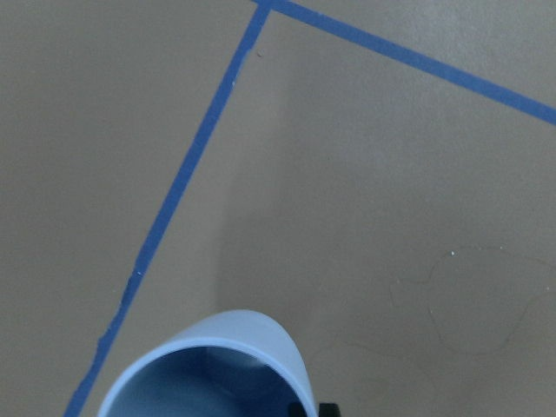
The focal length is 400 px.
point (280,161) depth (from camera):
11.3 in
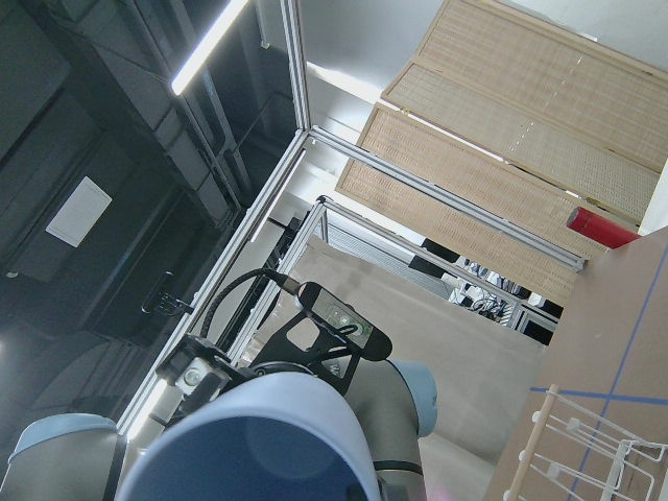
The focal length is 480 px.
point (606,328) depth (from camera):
42.1 in
